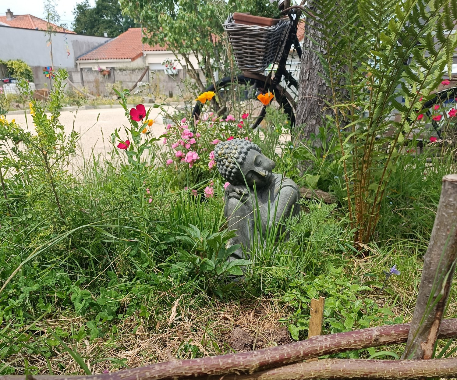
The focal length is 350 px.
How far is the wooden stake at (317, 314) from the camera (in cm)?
130.3
